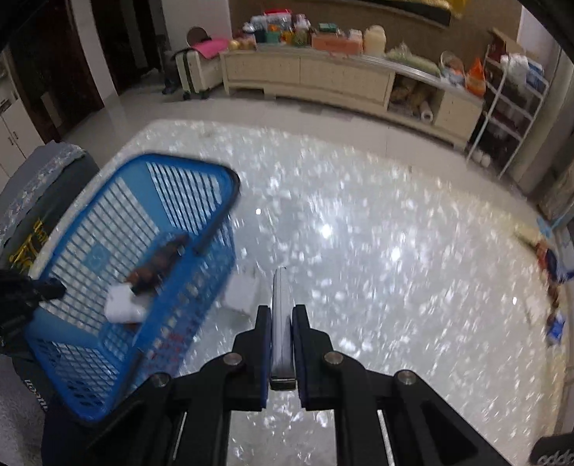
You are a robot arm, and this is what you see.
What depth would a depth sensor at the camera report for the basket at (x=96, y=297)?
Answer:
25.2 cm.
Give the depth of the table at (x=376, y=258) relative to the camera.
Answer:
32.9 cm.
